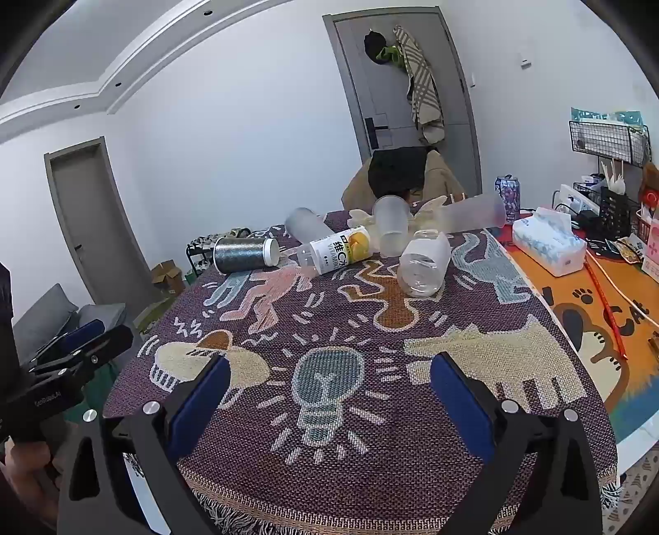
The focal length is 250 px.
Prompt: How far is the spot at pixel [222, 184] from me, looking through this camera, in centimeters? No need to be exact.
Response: About 188 centimeters.

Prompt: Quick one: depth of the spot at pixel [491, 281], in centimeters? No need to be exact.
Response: About 32 centimeters.

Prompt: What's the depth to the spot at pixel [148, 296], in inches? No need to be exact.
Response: About 94 inches.

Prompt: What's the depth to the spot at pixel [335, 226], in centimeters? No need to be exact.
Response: About 64 centimeters.

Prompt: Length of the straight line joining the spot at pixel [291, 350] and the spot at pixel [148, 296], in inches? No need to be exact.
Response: About 115 inches.

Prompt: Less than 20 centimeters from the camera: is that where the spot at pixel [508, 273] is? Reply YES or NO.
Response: NO.

